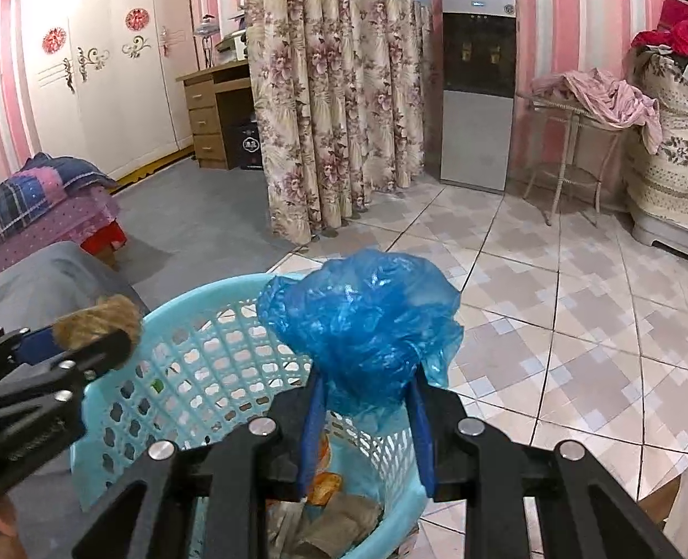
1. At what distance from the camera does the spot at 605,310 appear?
0.846 metres
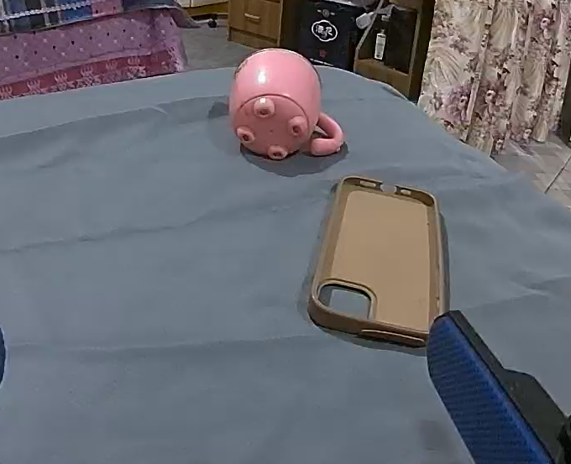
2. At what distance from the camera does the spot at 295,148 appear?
0.419 metres
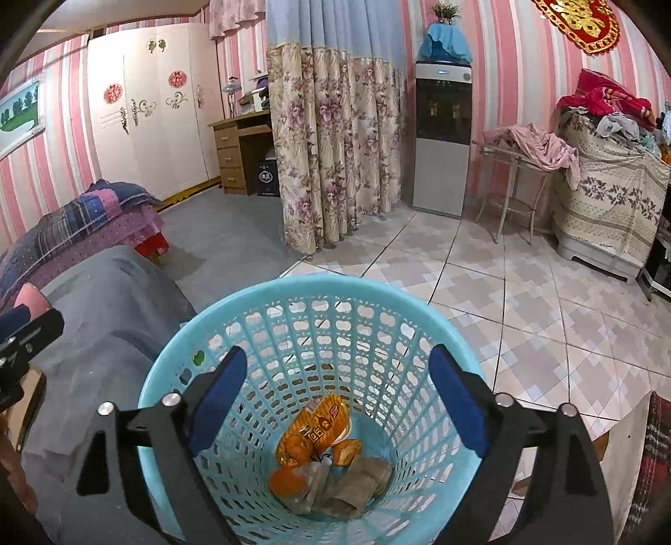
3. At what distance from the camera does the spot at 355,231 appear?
1.437 metres
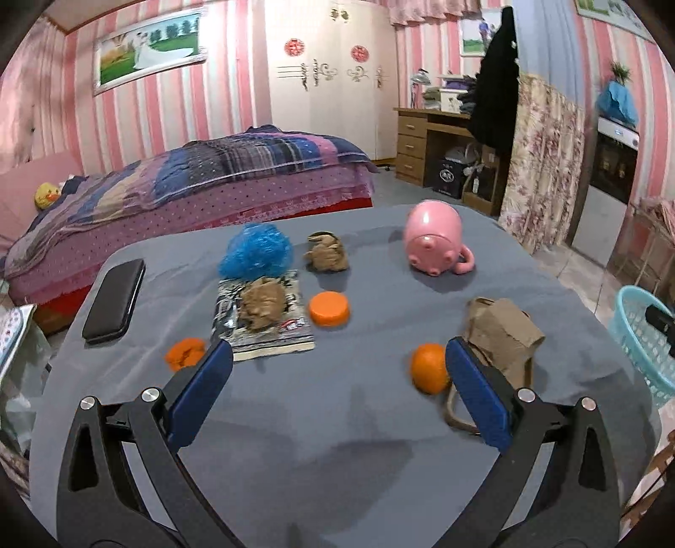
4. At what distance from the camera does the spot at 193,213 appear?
0.939 metres
